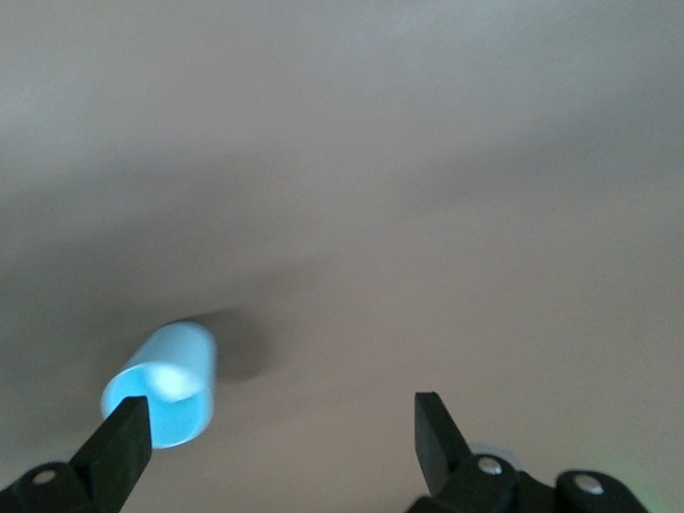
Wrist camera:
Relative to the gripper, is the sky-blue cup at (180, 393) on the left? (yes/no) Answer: yes
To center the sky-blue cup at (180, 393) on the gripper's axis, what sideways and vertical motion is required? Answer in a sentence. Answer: To center the sky-blue cup at (180, 393) on the tool axis, the gripper moves 100 mm to the left and 99 mm down.
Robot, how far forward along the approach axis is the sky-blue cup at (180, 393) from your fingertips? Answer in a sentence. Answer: Along the gripper's pointing direction, the sky-blue cup at (180, 393) lies ahead of the fingertips by 207 mm.
